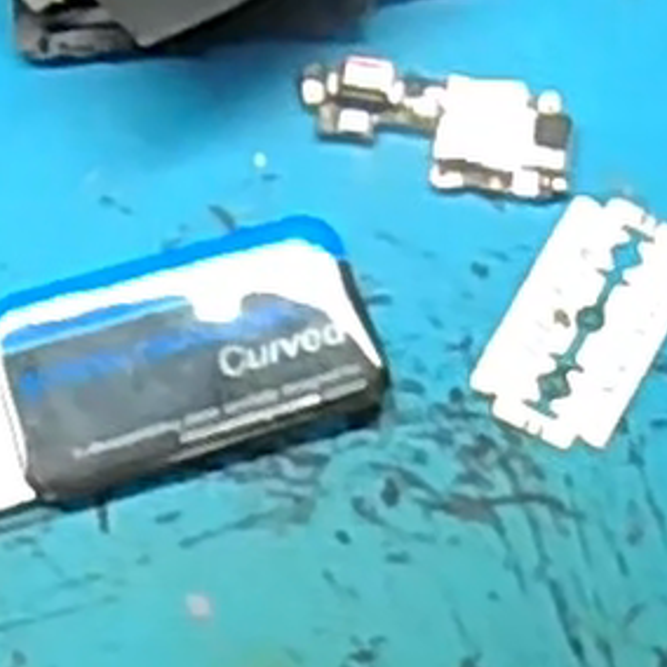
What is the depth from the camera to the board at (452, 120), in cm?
28.2
